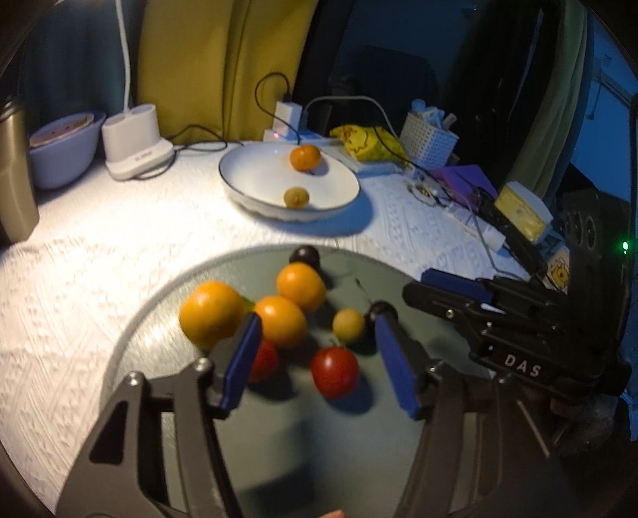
the small yellow fruit at x=349, y=322 width, estimated: 0.02 metres
the red cherry tomato at x=335, y=365 camera distance: 0.13 metres
farther item, the white bowl at x=255, y=173 vs the small yellow fruit at x=349, y=322: the white bowl
